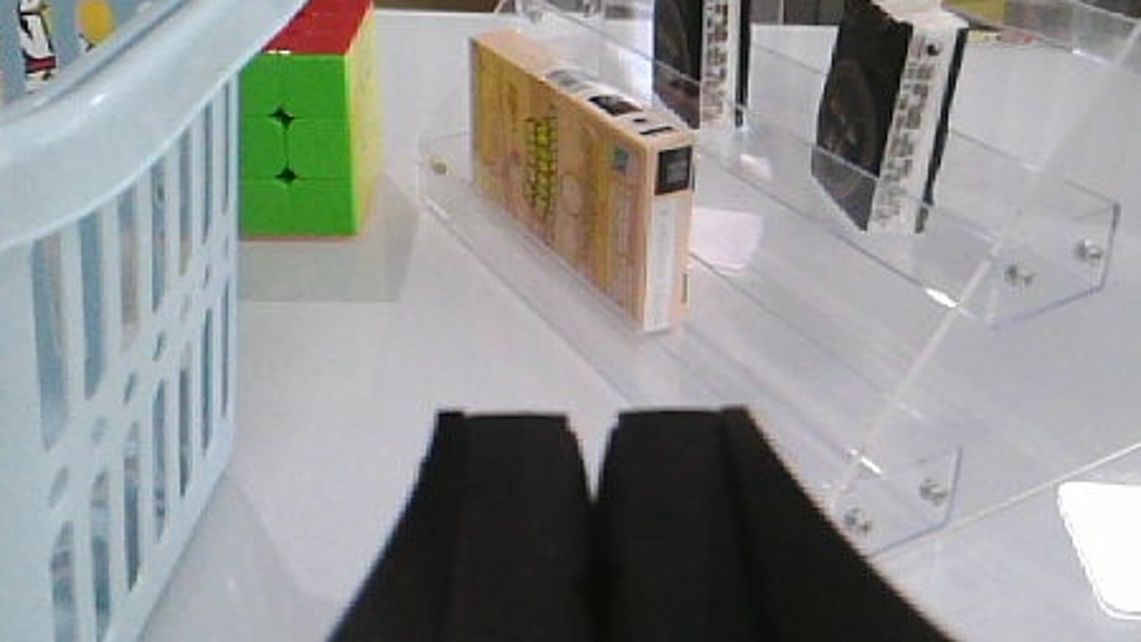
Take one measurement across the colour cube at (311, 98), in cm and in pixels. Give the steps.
Physical size ≈ 11.3 cm
Edges: (311, 1), (311, 234)
Size in the image = 234 − 1 = 233 px
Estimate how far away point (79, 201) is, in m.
0.22
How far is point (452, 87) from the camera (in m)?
0.77
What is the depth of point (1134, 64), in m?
0.37
